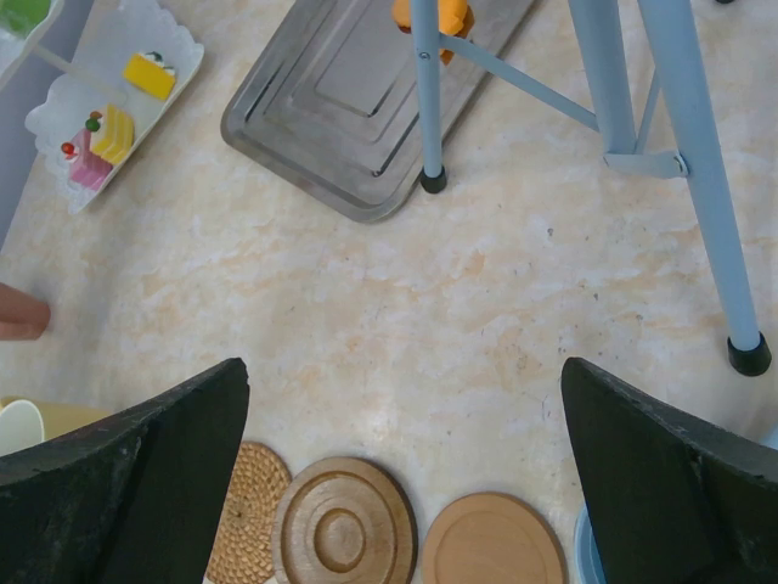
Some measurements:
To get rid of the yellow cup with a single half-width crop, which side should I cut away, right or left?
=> left
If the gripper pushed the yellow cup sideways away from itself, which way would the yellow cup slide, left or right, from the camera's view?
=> left
